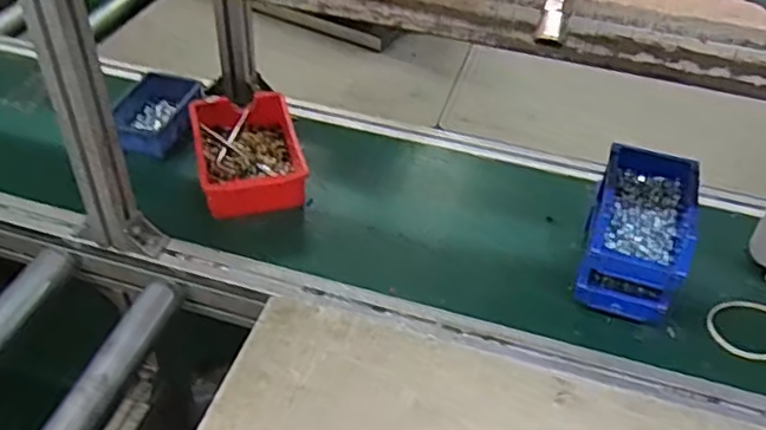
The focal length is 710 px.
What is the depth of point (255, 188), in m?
0.931
